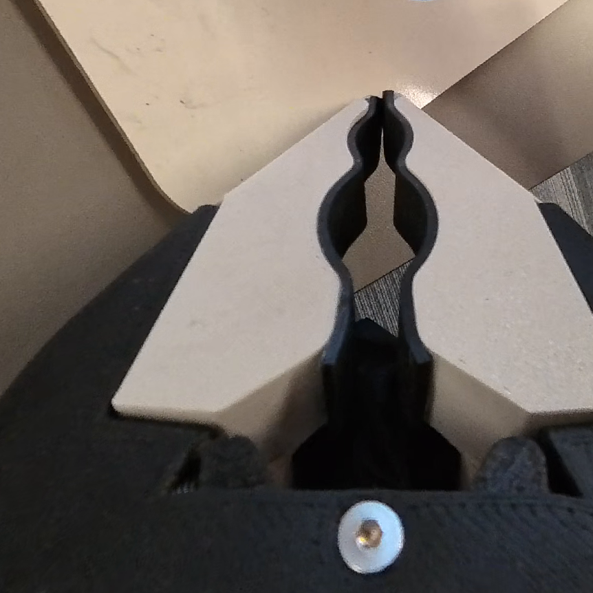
depth offset point x=411, y=464 relative to point x=493, y=191 - 61mm.
additional distance point x=485, y=134 beyond point x=360, y=190 - 66mm.
camera range to point x=229, y=129 - 130mm.
estimated depth of point x=73, y=162 - 117mm.
point x=180, y=27 distance from lens - 121mm.
